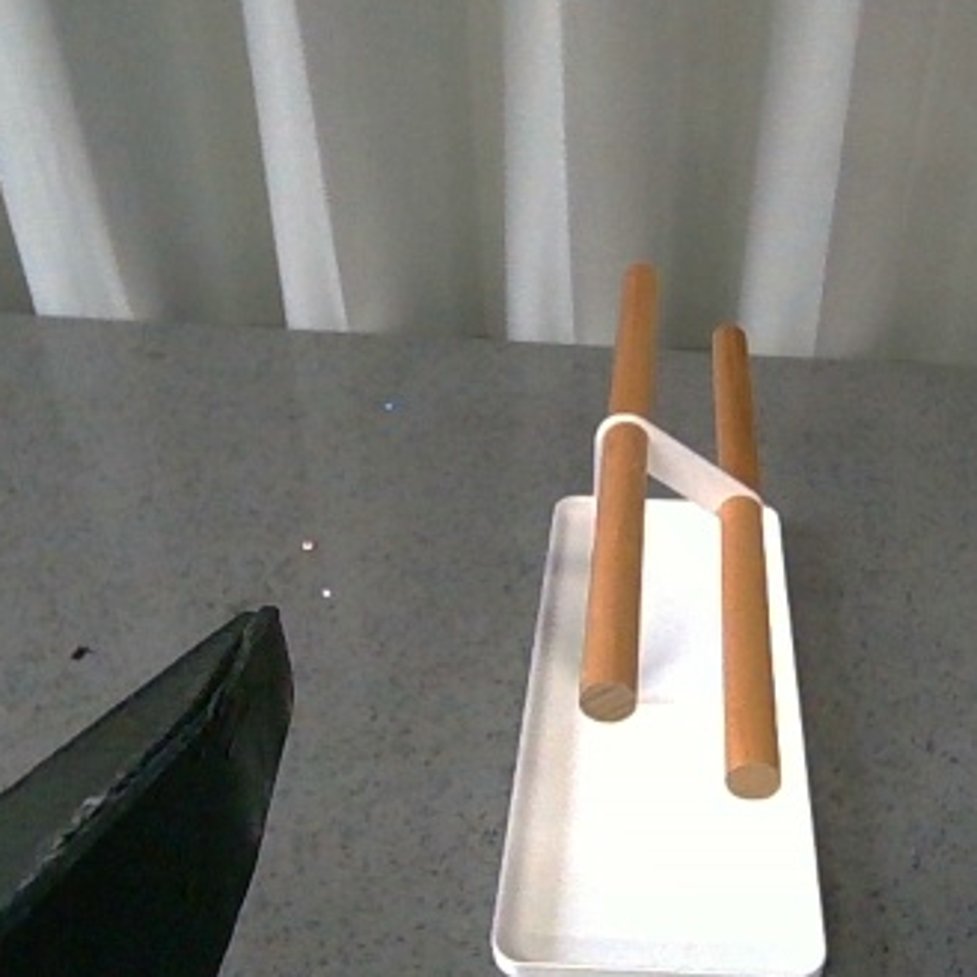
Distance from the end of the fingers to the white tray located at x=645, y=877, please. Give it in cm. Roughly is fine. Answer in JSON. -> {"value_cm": 32}
